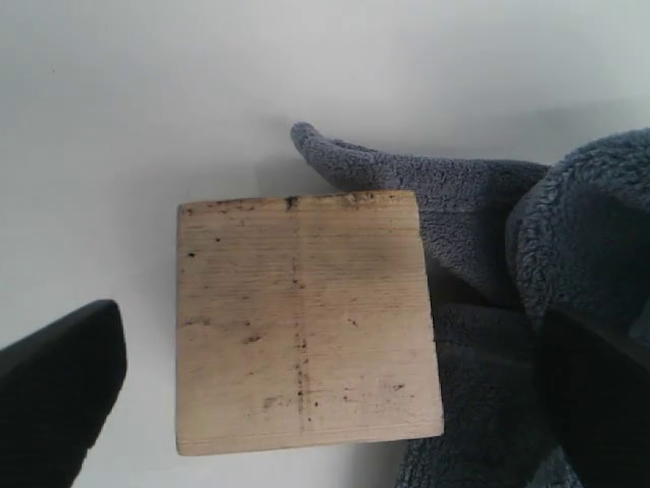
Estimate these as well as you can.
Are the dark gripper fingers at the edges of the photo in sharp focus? No, the gripper fingers look dark and blurry.
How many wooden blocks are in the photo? There is one wooden block.
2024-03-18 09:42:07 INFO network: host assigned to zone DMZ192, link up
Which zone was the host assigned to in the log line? DMZ192
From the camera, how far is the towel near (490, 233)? Approximately 204 mm.
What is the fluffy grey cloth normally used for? A fluffy cloth like that is normally used for drying or wiping things.
